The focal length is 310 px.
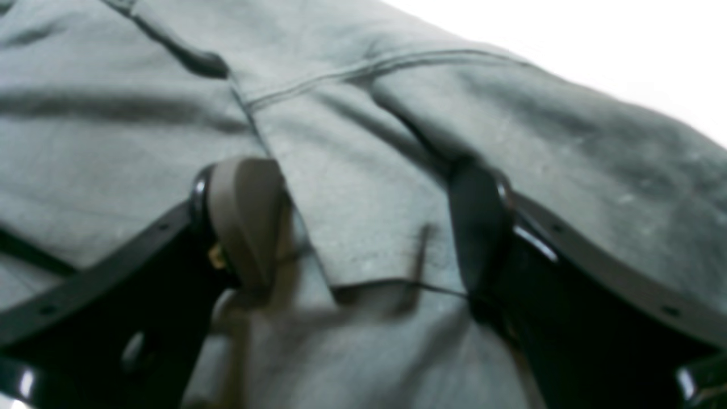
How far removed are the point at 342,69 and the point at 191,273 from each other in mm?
81

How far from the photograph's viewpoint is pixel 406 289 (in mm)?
91

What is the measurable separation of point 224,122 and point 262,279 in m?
0.06

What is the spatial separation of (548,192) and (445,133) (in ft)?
0.12

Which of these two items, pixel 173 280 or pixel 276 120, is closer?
pixel 173 280

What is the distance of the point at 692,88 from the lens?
0.405 ft

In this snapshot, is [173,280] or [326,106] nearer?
[173,280]

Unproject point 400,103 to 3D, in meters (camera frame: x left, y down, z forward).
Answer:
(-0.012, -0.034, 0.104)

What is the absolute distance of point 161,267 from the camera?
0.217 ft

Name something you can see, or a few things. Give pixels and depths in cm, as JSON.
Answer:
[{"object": "t-shirt", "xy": [352, 188], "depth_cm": 10.0}, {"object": "table", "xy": [625, 45], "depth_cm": 12.9}]

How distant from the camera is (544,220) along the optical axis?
7.3 centimetres

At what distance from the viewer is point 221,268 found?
3.17 inches

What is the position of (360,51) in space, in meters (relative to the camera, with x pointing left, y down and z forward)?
(0.001, -0.054, 0.111)

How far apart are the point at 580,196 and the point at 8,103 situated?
0.684 feet

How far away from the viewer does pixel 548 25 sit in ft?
0.44

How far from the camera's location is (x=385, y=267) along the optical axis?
9.0 centimetres

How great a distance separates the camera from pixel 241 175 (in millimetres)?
77
